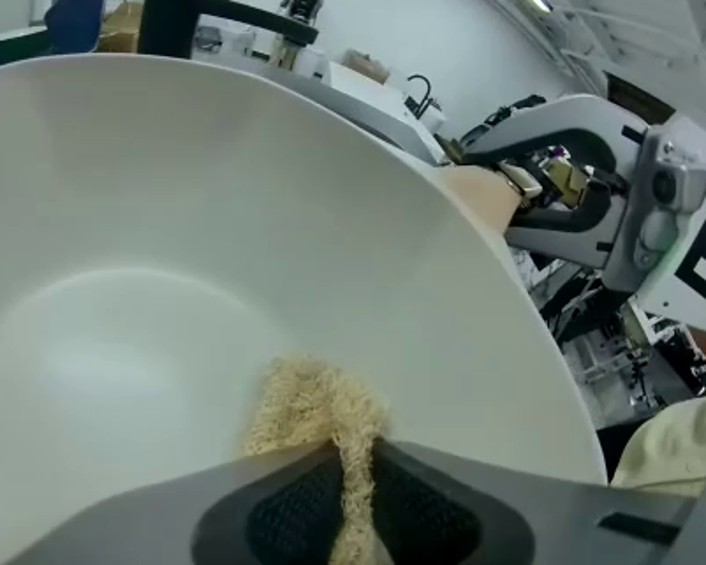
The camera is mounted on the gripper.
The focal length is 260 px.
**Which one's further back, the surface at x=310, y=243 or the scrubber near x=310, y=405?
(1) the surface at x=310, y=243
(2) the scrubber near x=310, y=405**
(1) the surface at x=310, y=243

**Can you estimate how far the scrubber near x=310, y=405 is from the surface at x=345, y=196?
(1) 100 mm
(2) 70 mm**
(1) 100 mm

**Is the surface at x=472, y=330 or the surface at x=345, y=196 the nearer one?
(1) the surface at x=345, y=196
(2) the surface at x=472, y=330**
(2) the surface at x=472, y=330

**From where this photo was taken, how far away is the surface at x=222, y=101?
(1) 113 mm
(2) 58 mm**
(1) 113 mm

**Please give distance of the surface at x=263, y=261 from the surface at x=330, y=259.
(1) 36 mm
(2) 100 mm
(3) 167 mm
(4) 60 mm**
(1) 36 mm

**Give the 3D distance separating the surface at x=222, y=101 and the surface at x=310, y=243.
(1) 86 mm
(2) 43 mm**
(1) 86 mm

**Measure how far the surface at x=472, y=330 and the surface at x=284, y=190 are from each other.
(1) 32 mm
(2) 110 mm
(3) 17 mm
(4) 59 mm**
(2) 110 mm

